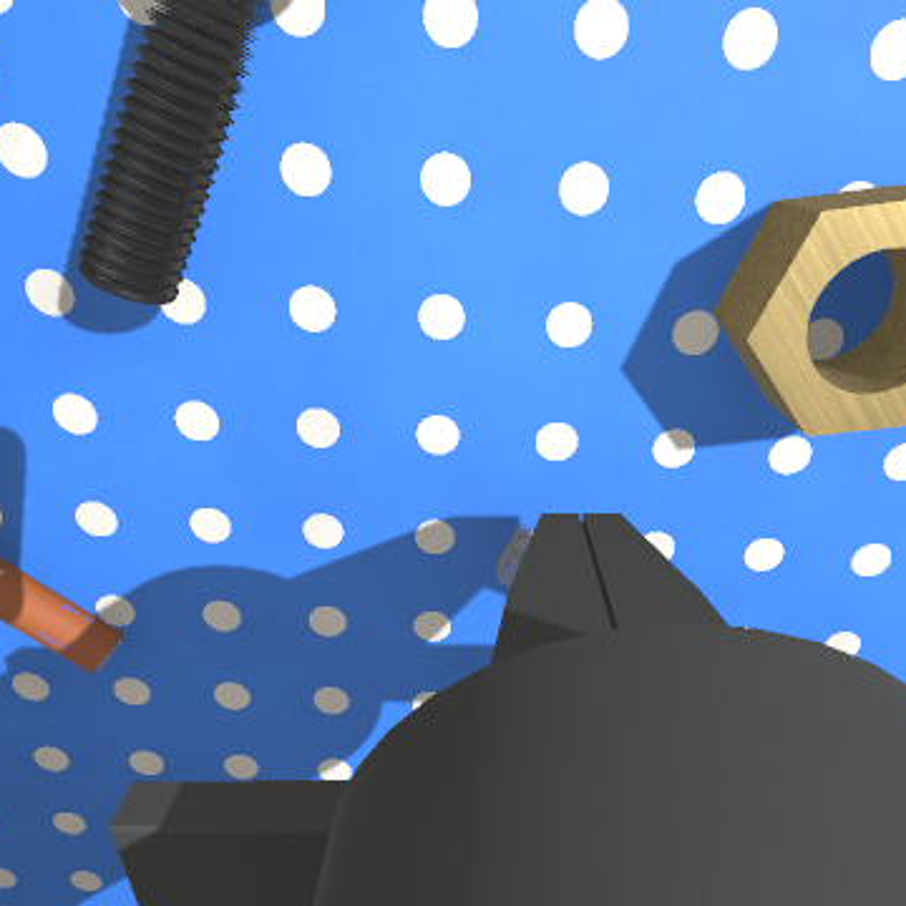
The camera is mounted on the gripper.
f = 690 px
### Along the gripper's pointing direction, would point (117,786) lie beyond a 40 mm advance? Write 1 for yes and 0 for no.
0

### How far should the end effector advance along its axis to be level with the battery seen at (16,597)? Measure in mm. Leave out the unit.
11

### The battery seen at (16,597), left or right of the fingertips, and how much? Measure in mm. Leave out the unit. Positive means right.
-121

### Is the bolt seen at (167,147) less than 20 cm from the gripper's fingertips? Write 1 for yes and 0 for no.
1

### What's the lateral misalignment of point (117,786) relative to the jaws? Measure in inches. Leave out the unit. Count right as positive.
-4.7

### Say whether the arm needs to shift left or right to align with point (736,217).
right

